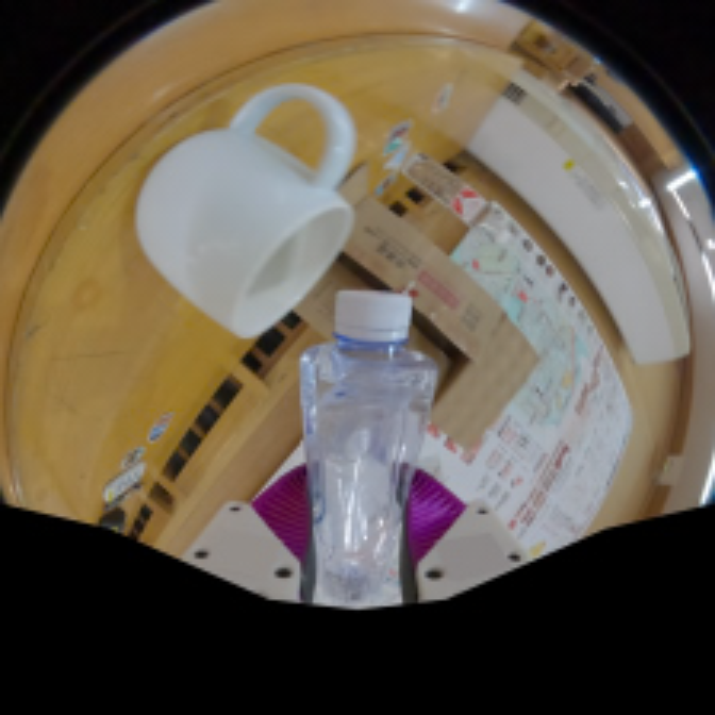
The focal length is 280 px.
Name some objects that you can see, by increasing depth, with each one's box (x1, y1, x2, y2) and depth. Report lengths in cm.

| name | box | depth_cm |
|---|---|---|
| white mug | [137, 83, 354, 338] | 8.5 |
| cardboard box | [345, 198, 539, 447] | 41.0 |
| printed paper poster | [425, 204, 632, 559] | 64.9 |

